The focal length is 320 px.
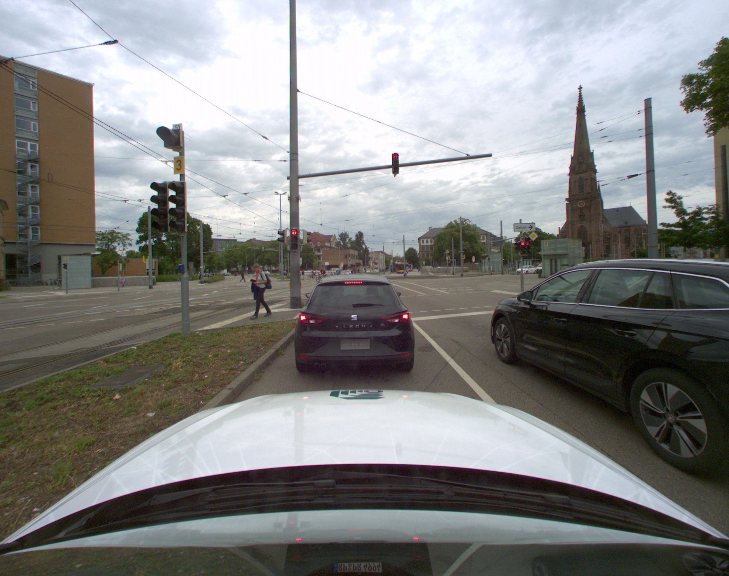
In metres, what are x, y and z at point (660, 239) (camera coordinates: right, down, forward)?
(18.86, -3.11, 21.37)

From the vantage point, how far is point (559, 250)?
36.2m

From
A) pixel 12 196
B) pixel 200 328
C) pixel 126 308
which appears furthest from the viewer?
pixel 12 196

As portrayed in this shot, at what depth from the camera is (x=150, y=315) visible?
12.4 m

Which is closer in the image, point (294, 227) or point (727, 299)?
point (727, 299)

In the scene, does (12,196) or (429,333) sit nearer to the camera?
(429,333)

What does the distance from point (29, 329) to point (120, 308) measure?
577 cm

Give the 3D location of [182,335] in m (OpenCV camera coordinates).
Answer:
(-4.07, 1.03, 7.15)

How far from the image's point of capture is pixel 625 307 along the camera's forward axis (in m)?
3.01

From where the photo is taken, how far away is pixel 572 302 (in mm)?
3829

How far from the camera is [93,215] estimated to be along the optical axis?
195 feet

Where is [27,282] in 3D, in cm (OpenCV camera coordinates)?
(-5605, -83, 5175)

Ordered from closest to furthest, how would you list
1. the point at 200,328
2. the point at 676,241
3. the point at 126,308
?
the point at 200,328
the point at 126,308
the point at 676,241

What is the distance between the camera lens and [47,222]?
179ft

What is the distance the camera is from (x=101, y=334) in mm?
8747

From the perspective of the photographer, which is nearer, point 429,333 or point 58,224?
point 429,333

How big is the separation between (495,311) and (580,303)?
1975 millimetres

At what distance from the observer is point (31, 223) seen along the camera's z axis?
51.2 meters

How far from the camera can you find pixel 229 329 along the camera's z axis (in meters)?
8.24

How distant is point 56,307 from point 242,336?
1624 cm

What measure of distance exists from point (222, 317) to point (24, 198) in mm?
69147

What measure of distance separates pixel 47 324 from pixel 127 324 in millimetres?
3228

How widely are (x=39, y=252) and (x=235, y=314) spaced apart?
222ft
